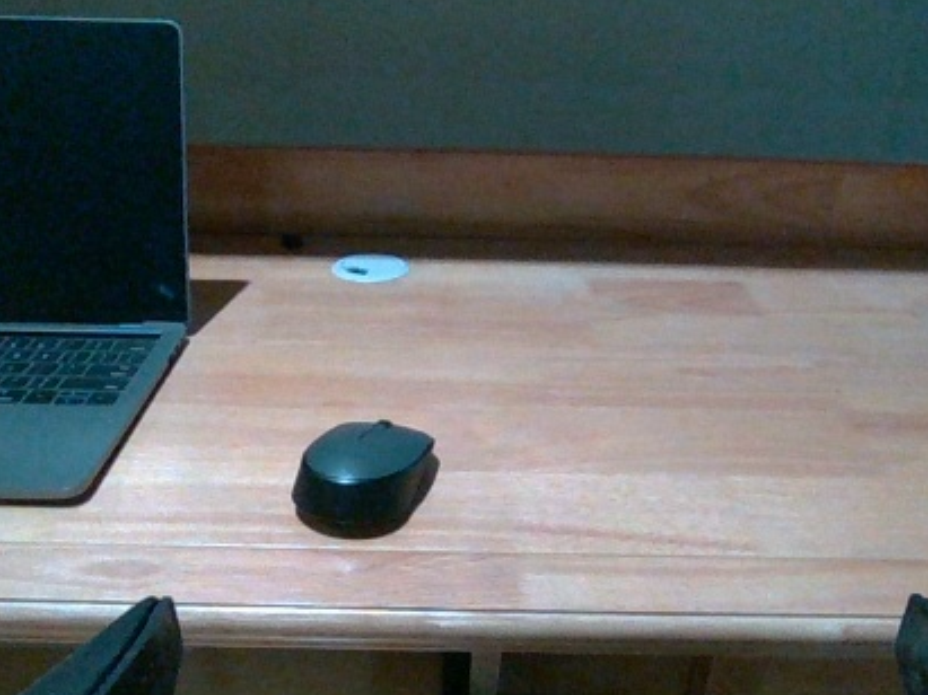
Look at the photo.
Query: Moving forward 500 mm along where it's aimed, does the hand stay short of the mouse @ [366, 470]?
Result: no
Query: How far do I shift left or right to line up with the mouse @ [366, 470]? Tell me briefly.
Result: Something like 46 mm to the left.
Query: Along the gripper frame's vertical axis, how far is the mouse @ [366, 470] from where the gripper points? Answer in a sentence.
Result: Shift 162 mm down.
